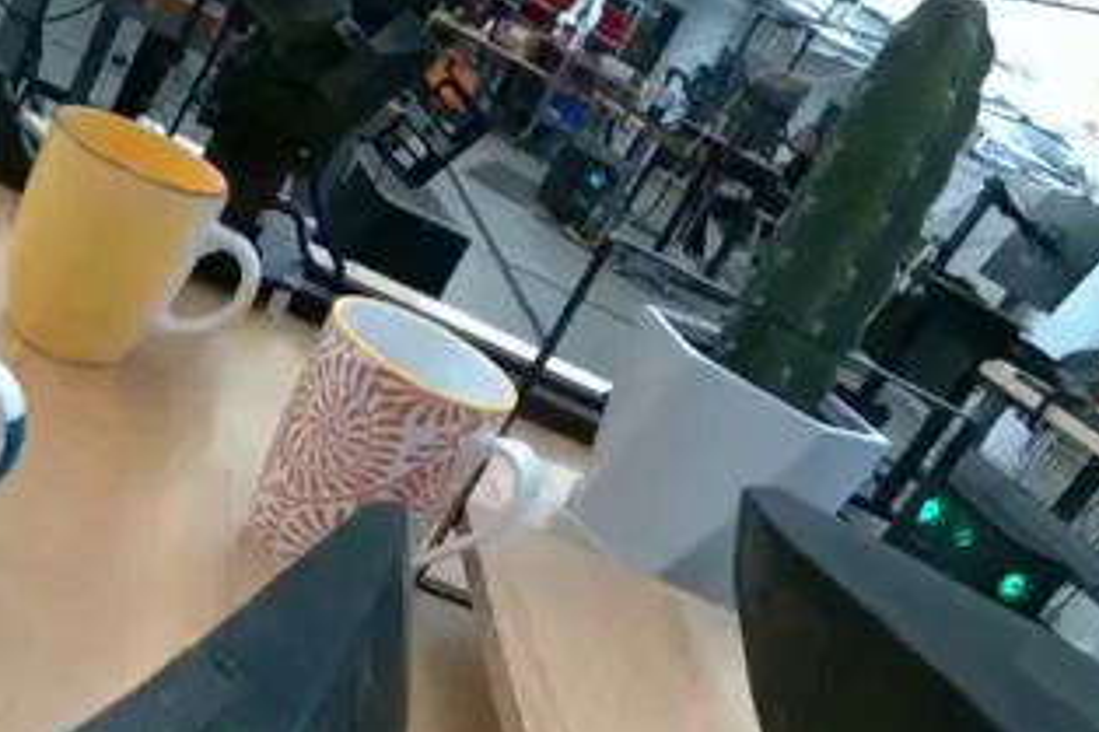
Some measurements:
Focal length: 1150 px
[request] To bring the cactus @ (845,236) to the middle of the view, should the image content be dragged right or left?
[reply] Left
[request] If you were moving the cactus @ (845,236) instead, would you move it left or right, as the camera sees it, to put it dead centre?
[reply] Left
